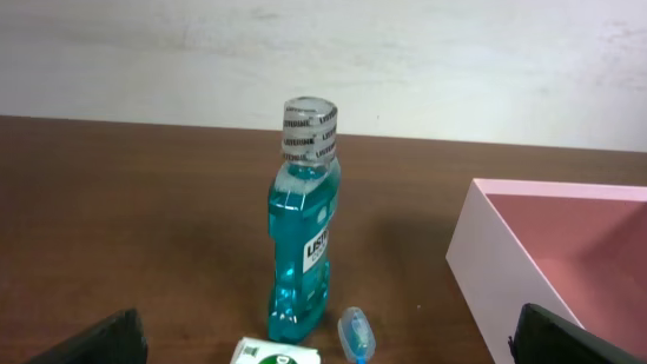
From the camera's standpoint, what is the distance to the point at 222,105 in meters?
0.603

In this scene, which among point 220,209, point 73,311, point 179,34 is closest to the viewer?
point 73,311

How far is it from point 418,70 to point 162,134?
1.313 feet

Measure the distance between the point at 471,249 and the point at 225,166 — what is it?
323 mm

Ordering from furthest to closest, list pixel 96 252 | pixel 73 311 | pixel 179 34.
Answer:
pixel 179 34 > pixel 96 252 > pixel 73 311

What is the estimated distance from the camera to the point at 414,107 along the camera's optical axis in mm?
618

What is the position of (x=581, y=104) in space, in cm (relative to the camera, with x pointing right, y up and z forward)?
(43.2, 13.0, 62.7)

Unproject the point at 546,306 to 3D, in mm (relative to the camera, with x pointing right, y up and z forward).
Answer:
(142, -80, 237)

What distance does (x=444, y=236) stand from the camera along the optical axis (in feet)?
1.358

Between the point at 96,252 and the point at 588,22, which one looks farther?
the point at 588,22

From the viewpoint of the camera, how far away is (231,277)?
1.106ft

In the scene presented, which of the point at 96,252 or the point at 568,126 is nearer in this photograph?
the point at 96,252

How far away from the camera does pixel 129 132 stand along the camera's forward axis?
1.886ft

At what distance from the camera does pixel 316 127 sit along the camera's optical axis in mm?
212

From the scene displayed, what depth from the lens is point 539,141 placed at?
0.659m

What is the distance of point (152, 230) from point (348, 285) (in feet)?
0.664

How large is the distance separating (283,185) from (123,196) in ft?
0.949

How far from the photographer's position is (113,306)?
0.299 metres

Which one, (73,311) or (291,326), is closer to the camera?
(291,326)

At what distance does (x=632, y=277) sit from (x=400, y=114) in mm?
375

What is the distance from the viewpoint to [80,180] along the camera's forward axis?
45.3 centimetres

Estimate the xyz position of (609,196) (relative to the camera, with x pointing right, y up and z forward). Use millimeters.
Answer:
(269, -13, 348)

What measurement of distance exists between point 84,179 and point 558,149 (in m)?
0.726
